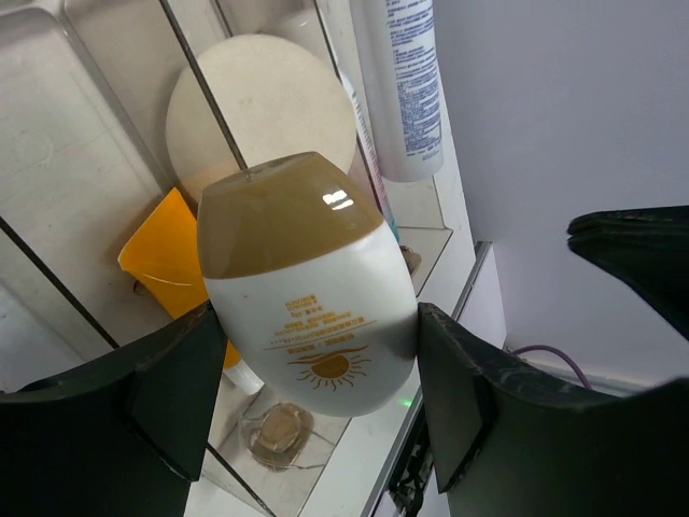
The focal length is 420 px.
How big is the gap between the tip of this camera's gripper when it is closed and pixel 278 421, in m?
0.118

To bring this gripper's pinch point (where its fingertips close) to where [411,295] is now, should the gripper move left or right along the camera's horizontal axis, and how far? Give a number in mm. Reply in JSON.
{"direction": "right", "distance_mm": 29}

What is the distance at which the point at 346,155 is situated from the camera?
0.214 m

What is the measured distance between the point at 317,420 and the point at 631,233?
0.181 meters

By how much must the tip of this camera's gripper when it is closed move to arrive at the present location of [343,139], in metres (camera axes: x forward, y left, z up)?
(0.062, -0.009, 0.078)

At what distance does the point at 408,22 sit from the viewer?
21.4 centimetres

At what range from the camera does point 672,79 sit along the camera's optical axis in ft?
1.341

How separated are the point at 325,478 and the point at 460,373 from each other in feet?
0.981

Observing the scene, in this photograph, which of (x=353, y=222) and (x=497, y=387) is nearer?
(x=497, y=387)

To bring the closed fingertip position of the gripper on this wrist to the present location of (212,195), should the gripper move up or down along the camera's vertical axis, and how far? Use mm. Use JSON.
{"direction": "up", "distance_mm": 36}

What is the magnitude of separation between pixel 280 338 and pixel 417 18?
0.598 feet

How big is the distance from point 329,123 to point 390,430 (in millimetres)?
333

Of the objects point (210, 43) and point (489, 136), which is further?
point (489, 136)

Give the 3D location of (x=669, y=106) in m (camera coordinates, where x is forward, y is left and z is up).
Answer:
(0.425, -0.338, 0.159)

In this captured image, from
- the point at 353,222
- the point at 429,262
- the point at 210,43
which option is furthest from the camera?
the point at 429,262

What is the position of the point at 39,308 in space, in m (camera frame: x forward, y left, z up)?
(0.163, 0.116, -0.018)

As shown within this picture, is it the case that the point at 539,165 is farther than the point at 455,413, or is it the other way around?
the point at 539,165

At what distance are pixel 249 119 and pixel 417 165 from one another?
4.62 inches

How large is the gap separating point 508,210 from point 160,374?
588mm

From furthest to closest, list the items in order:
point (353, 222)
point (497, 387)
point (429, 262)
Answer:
point (429, 262), point (353, 222), point (497, 387)

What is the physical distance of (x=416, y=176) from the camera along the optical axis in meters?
0.273

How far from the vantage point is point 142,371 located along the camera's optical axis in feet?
0.273

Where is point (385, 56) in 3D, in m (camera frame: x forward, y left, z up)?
(0.226, -0.027, 0.111)

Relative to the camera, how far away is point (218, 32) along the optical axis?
0.220 meters

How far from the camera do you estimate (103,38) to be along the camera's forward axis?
0.174 meters

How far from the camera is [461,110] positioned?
51.8 centimetres

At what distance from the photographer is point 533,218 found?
1.922 ft
